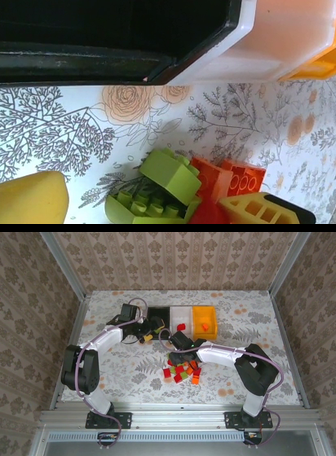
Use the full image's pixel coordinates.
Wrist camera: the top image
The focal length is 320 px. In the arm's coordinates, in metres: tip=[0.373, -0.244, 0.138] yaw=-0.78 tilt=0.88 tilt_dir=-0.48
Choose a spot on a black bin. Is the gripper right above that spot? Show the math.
Black bin: at (109, 65)
Where the gripper would land: (49, 101)
Gap right in the picture ≈ 0.015 m
Gap up in the picture ≈ 0.023 m
Picture right, in the arm's axes = (cos(yaw), sin(yaw)) = (cos(-0.78), sin(-0.78)) = (0.711, -0.703)
Picture up, in the arm's axes = (-sin(yaw), cos(yaw)) = (0.703, 0.711)
Move = gap right × picture right + gap up × picture up = 0.015 × (0.711, -0.703) + 0.023 × (0.703, 0.711) = (0.027, 0.006) m
Goal = tip + move = (0.373, -0.244) + (0.027, 0.006) = (0.400, -0.238) m
Distance to move = √(0.027² + 0.006²) = 0.028 m
Lined up (within 0.02 m)? 0.028 ≥ 0.02, so no
